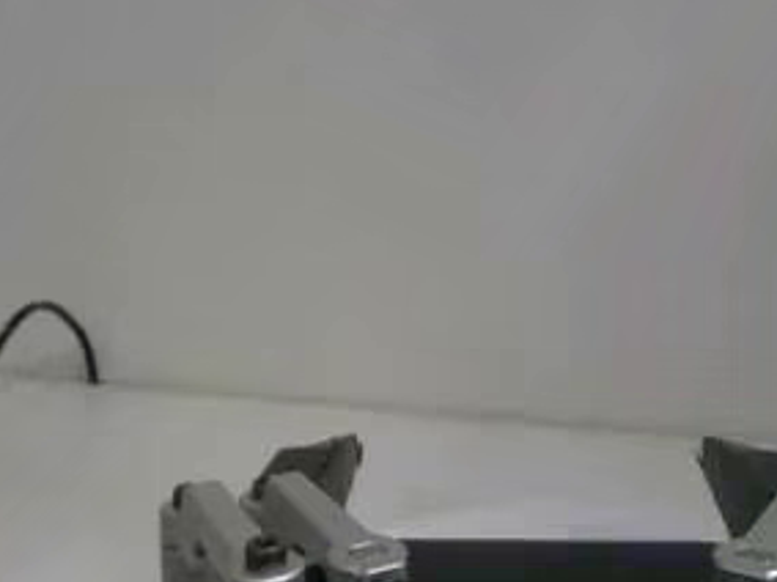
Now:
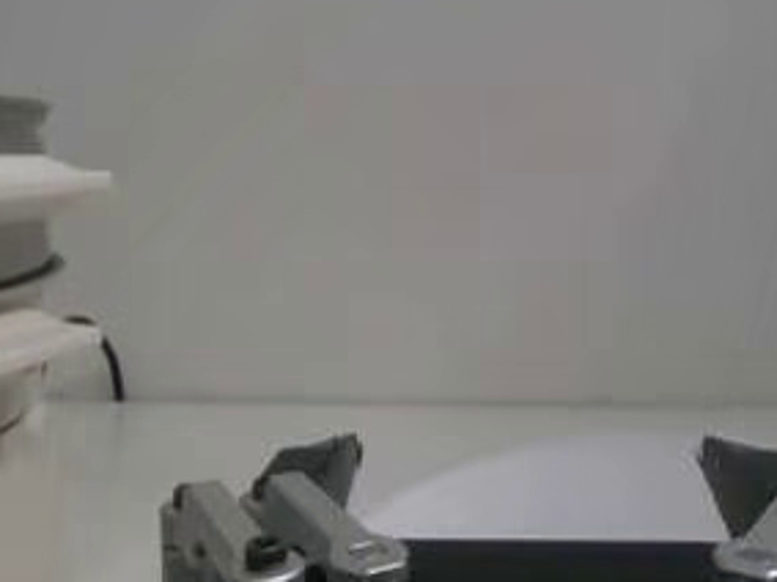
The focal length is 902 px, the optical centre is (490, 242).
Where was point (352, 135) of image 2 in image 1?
[329, 117]
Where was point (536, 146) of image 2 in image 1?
[529, 138]
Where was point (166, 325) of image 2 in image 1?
[138, 308]
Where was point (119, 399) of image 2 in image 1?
[92, 381]
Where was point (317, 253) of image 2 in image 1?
[291, 243]
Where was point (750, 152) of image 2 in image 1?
[772, 155]
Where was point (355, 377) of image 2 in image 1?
[330, 374]
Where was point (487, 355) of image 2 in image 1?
[469, 361]
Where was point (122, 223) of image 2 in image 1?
[92, 200]
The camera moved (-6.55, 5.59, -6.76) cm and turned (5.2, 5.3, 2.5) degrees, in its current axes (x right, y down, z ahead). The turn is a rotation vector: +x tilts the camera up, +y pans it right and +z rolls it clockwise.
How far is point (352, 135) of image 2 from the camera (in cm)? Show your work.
Match in image 1: (329, 117)
Lens distortion: small
Without the rotation = (329, 117) rotated by (-5.2, -5.3, -2.5) degrees = (239, 207)
Disparity in x = 239 - 352 = -113 px
Pixels from centre = 239 - 490 = -251 px
Depth = (focal length * move right - pixels from centre * move ahead) / disparity = (902 * (-6.55) - (-251) * (-6.76)) / (-113) = (-5908.1 - 1696.76) / (-113) = -7604.86 / (-113) = 67.3 cm
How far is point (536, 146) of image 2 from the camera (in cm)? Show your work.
Match in image 1: (529, 138)
Lens distortion: small
Without the rotation = (529, 138) rotated by (-5.2, -5.3, -2.5) degrees = (443, 221)
Disparity in x = 443 - 536 = -93 px
Pixels from centre = 443 - 490 = -47 px
Depth = (focal length * move right - pixels from centre * move ahead) / disparity = (902 * (-6.55) - (-47) * (-6.76)) / (-93) = (-5908.1 - 317.72) / (-93) = -6225.82 / (-93) = 66.9 cm
